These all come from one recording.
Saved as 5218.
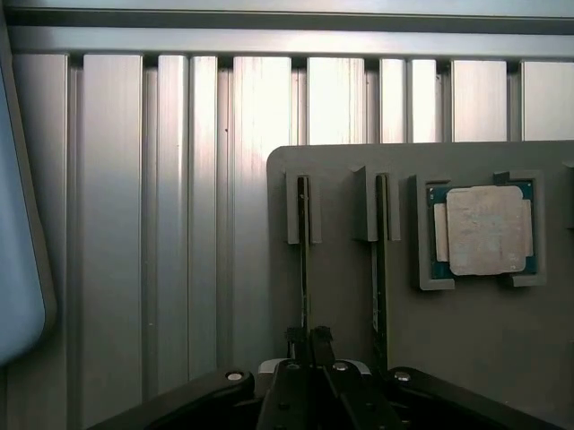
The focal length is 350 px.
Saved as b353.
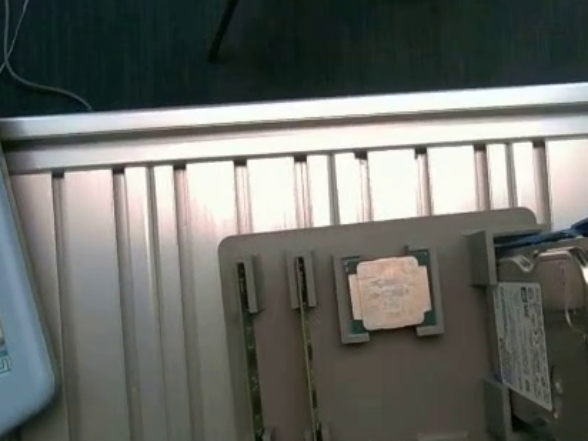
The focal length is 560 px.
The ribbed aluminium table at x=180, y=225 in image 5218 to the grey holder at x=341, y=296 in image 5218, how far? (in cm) 9.3 centimetres.
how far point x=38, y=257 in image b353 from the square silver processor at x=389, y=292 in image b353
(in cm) 22.8 centimetres.
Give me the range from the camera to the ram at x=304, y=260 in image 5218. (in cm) 17.1 centimetres.
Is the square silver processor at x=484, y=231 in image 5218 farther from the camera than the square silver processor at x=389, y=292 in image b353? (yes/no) No.
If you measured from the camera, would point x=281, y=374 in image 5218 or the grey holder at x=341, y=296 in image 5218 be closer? Point x=281, y=374 in image 5218.
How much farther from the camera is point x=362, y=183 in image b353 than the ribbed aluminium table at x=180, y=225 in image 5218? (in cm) 18.9 centimetres.
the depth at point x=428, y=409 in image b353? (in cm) 34.8 centimetres.
